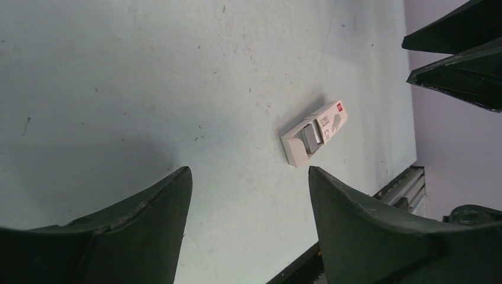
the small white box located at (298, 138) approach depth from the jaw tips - 7.1 cm
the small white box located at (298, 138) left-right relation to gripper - right
